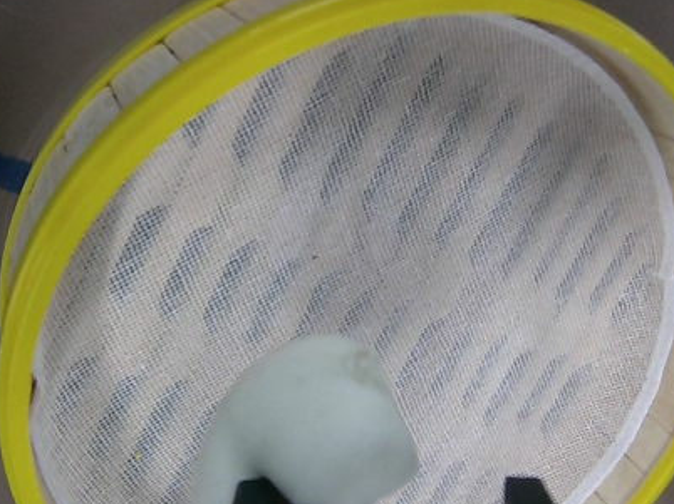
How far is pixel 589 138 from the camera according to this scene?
23.8 centimetres

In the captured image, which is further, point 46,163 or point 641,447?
point 641,447

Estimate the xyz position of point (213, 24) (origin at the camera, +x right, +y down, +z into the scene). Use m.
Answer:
(-0.031, -0.057, 0.193)

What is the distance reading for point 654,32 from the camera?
267 mm

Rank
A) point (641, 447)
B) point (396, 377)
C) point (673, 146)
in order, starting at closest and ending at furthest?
1. point (673, 146)
2. point (396, 377)
3. point (641, 447)

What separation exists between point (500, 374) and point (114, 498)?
13.2cm

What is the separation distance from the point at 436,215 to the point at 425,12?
7.1cm

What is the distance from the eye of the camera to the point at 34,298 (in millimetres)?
168

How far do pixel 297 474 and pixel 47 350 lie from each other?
3.73 inches

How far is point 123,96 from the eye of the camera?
0.614 feet

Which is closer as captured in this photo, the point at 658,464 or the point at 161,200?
the point at 161,200

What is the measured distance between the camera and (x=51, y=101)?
0.215 m

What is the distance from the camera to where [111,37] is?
0.213m

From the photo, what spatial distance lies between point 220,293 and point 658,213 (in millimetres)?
144

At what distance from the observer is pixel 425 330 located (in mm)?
251

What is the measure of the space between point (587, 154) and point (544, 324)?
6.0 cm

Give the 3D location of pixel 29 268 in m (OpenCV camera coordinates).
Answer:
(-0.066, 0.004, 0.167)

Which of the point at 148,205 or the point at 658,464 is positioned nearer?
the point at 148,205

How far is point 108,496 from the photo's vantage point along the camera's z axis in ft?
0.756

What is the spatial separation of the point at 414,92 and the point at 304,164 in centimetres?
3.6

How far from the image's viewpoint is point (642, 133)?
238mm

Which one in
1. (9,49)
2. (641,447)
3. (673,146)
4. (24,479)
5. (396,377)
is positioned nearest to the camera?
(24,479)

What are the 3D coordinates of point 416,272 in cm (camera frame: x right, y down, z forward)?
(2.5, 0.6, 24.0)
